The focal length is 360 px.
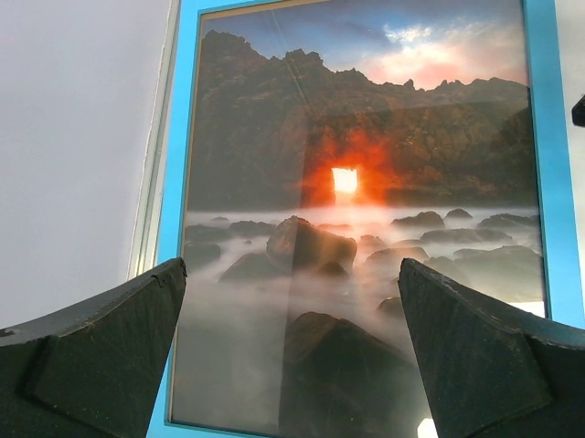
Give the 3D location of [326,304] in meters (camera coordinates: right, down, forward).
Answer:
(0.028, 0.063, 0.298)

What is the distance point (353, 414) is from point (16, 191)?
0.318 meters

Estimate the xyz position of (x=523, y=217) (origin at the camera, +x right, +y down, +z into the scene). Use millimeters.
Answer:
(175, -8, 269)

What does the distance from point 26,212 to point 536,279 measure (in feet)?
1.316

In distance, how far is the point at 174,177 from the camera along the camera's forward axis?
13.98 inches

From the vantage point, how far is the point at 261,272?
1.041 feet

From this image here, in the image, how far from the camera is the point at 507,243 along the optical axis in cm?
26.9

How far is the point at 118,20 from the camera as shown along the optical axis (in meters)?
0.368

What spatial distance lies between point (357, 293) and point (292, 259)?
63 millimetres

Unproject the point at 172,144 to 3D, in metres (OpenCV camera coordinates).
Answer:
(-0.122, -0.085, 0.361)

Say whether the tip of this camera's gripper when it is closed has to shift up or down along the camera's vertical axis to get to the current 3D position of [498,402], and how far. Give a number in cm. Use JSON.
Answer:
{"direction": "down", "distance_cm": 2.0}

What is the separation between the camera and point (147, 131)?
41.6cm

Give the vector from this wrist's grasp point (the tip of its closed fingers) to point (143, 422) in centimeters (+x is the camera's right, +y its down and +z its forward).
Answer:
(-4.5, 4.3, -3.9)

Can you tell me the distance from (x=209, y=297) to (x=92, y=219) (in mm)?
148

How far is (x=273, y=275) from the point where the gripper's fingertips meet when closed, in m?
0.167

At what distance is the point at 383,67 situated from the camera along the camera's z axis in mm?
316

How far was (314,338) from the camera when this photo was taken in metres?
0.296

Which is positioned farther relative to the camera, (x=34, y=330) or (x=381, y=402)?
(x=381, y=402)

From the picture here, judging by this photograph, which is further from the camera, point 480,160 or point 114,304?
point 480,160

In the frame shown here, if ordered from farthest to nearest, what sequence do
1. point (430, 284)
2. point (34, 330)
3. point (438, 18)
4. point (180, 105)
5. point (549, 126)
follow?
point (180, 105) → point (438, 18) → point (549, 126) → point (430, 284) → point (34, 330)

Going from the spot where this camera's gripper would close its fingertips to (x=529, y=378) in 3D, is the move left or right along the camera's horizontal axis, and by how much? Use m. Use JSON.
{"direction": "right", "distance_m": 0.046}

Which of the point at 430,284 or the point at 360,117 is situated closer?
the point at 430,284

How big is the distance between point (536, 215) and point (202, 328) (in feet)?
0.949

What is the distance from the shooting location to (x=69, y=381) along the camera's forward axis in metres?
0.074

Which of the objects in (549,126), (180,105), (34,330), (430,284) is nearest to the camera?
(34,330)

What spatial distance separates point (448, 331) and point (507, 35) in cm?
30.0

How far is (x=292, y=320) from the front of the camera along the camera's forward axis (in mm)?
303
